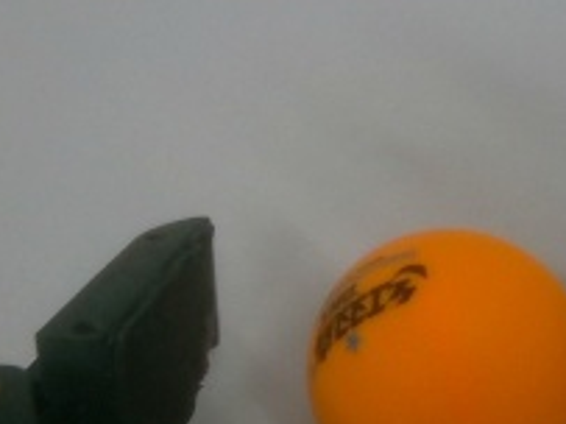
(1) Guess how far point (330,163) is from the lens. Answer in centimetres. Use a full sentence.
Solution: The z-distance from the camera to point (330,163) is 13.7 centimetres.
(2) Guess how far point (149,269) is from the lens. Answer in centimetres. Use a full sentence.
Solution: The z-distance from the camera to point (149,269) is 7.8 centimetres.
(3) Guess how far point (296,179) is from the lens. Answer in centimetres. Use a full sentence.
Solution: The z-distance from the camera to point (296,179) is 13.6 centimetres.
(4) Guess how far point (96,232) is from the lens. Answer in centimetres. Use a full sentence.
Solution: The z-distance from the camera to point (96,232) is 13.8 centimetres.
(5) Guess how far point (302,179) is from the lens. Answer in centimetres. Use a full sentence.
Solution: The z-distance from the camera to point (302,179) is 13.6 centimetres.
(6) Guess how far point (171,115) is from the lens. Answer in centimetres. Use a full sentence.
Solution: The z-distance from the camera to point (171,115) is 15.2 centimetres.
